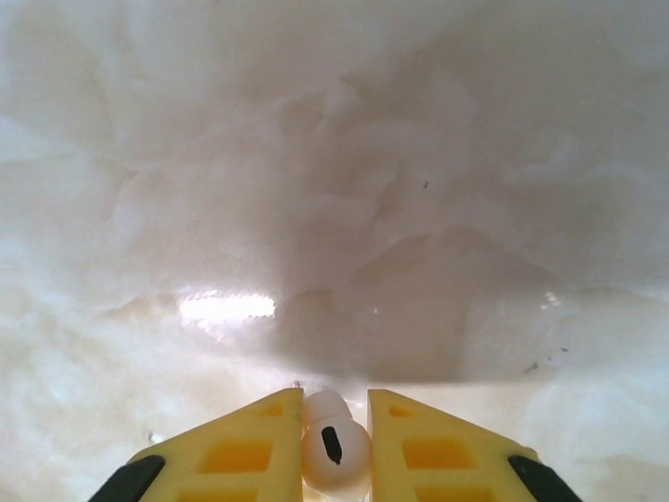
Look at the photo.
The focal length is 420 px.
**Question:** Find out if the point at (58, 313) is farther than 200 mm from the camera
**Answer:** no

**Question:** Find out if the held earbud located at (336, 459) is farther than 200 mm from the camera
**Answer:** no

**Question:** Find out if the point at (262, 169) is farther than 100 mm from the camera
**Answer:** no

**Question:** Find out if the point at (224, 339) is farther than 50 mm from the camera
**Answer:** yes

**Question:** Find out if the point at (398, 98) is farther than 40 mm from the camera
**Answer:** yes

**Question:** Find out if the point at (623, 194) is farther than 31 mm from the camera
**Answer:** yes

